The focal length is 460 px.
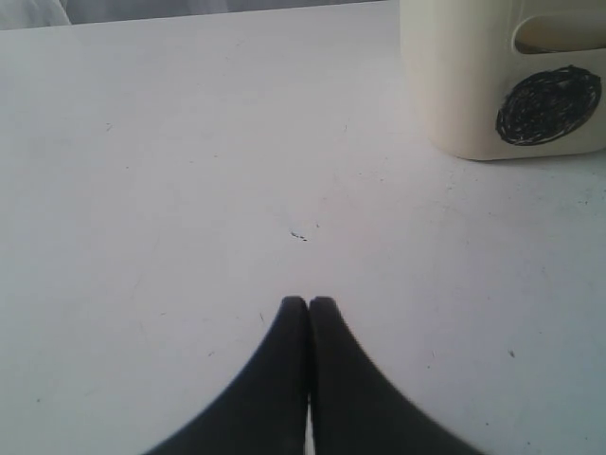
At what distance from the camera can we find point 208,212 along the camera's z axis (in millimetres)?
350

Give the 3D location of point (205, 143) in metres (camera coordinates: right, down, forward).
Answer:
(-0.087, -0.057, 0.421)

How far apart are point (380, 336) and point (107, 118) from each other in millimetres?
358

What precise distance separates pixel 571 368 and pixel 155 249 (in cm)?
25.8

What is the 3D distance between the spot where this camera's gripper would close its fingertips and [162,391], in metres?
0.16

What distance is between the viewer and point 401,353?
250 millimetres

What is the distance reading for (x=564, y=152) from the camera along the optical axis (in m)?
0.35

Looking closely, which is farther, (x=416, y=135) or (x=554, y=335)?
(x=416, y=135)

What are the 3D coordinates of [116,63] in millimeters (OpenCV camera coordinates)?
(-224, -172, 569)

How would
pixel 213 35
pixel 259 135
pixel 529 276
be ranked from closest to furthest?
1. pixel 529 276
2. pixel 259 135
3. pixel 213 35

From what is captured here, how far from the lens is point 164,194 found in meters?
0.37

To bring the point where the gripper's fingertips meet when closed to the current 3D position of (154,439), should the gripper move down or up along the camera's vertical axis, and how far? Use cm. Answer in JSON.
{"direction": "down", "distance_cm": 8.0}

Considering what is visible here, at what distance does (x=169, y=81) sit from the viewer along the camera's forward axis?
1.709 feet

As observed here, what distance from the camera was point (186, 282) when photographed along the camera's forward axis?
300 mm

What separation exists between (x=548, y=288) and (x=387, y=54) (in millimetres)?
333

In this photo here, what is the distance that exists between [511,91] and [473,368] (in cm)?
18.1

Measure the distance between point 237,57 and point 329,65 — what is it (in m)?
0.11

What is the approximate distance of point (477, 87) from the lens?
1.032 ft

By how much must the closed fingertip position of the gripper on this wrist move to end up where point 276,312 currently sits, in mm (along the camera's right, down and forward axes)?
(-17, 31, 157)

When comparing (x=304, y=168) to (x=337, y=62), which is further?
(x=337, y=62)

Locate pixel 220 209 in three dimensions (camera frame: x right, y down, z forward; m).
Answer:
(-0.062, 0.003, 0.351)

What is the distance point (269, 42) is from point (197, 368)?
1.425ft

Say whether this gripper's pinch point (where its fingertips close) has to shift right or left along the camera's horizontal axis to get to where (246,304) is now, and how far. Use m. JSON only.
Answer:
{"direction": "left", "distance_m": 0.035}

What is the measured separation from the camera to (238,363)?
0.25 m

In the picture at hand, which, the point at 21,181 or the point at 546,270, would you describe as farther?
the point at 21,181

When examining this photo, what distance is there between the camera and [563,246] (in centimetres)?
29.7

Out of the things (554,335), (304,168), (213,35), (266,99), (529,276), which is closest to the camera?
(554,335)
